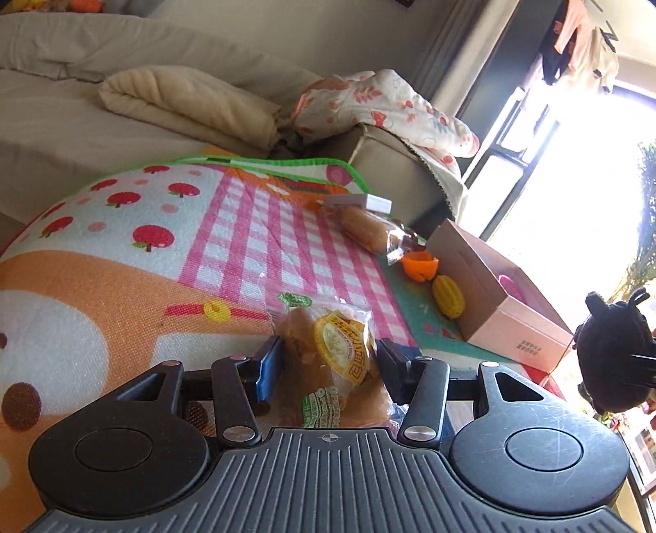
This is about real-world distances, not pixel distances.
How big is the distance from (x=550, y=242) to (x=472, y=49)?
2.065 meters

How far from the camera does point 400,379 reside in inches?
3.76

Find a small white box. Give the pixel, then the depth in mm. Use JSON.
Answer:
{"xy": [361, 201], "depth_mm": 361}

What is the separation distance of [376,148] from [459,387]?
1.517 ft

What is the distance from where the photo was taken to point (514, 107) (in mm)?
2522

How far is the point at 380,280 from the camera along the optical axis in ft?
1.036

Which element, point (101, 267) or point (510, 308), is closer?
point (101, 267)

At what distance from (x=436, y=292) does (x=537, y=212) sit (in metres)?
2.665

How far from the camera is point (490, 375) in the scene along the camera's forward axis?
7.9 centimetres

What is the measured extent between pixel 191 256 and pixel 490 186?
3298mm

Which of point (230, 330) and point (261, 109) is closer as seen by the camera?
point (230, 330)

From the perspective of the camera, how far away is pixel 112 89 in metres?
0.471

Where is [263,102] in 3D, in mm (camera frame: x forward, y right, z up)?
(657, -158, 410)

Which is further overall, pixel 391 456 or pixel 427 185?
pixel 427 185

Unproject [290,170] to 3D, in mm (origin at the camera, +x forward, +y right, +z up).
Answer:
(451, -58, 154)

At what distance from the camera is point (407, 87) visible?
0.548 meters

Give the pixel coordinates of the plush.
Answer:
(615, 352)

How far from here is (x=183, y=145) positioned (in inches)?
20.75

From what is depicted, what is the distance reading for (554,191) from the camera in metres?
2.105
